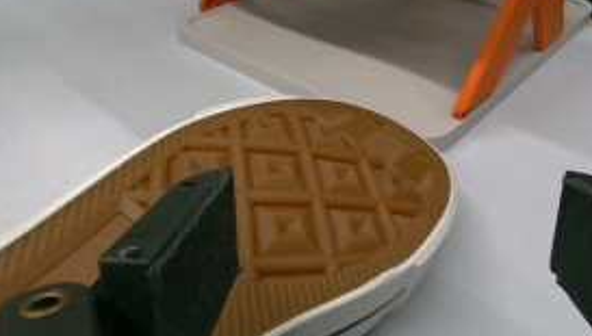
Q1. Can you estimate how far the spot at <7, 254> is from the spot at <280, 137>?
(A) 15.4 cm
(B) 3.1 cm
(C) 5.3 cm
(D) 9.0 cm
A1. D

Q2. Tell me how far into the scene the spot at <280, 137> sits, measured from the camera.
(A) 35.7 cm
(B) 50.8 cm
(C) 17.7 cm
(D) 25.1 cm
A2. C

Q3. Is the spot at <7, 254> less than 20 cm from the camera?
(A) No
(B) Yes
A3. B

